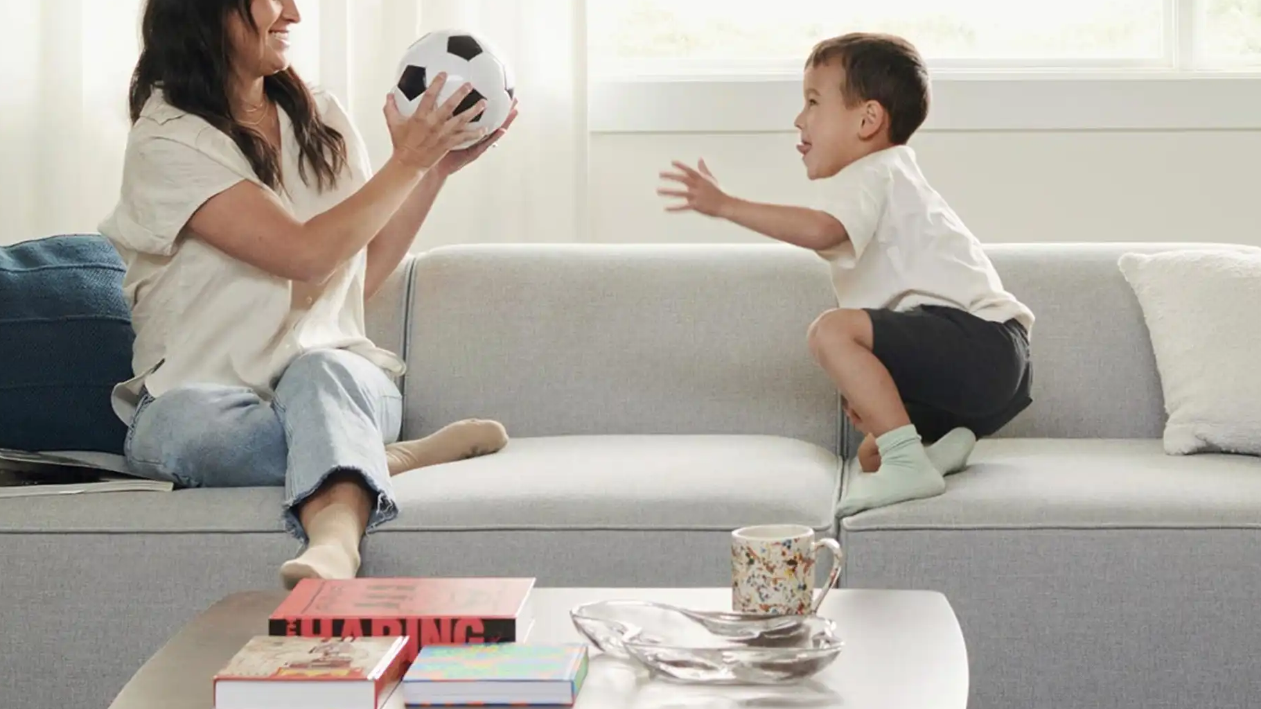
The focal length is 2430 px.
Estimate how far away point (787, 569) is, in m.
2.291
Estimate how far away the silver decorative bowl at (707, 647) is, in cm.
225.4
